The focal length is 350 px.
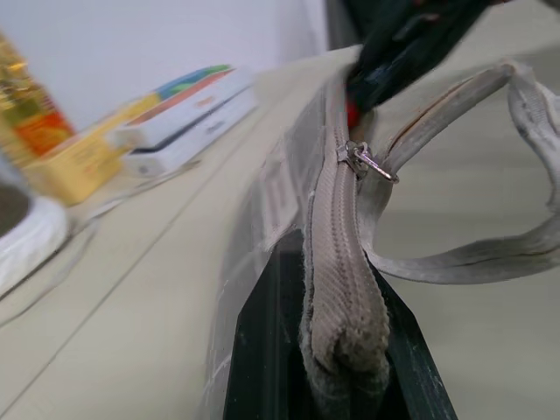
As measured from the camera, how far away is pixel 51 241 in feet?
1.040

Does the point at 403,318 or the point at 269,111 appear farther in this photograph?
the point at 269,111

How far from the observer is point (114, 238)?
1.017 ft

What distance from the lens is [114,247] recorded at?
11.64 inches

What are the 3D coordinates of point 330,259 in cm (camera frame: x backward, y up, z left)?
(-6.2, -0.9, -0.9)

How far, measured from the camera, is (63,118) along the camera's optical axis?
0.497m

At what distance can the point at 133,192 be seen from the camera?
380 millimetres

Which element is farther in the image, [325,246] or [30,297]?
[30,297]

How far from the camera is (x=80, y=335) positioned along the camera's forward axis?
0.708 ft

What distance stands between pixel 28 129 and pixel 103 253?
0.282 m

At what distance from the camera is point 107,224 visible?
34.1 cm

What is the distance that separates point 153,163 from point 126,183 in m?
0.057

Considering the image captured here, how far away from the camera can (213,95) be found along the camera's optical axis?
438 mm

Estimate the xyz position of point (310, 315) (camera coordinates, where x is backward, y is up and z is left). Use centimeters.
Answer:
(-6.0, -1.8, -0.6)

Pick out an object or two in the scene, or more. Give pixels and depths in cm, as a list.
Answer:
- metal slider (364, 162): 8.7 cm

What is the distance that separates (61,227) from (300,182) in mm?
298

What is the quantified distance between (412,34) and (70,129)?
1.712ft

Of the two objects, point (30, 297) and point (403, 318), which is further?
point (30, 297)
